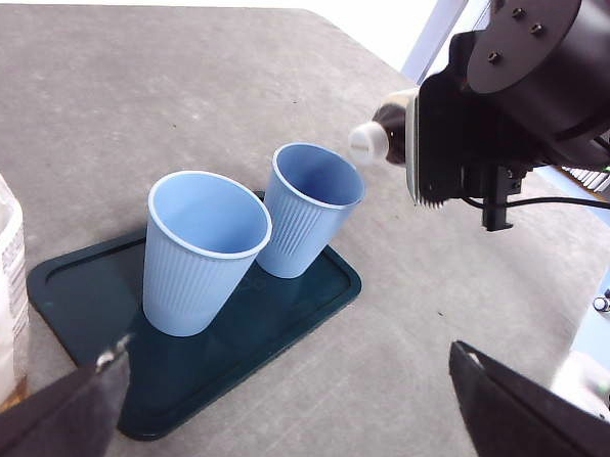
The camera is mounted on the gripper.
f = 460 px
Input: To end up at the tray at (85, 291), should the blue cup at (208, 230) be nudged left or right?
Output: left
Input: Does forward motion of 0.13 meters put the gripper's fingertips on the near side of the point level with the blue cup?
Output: yes
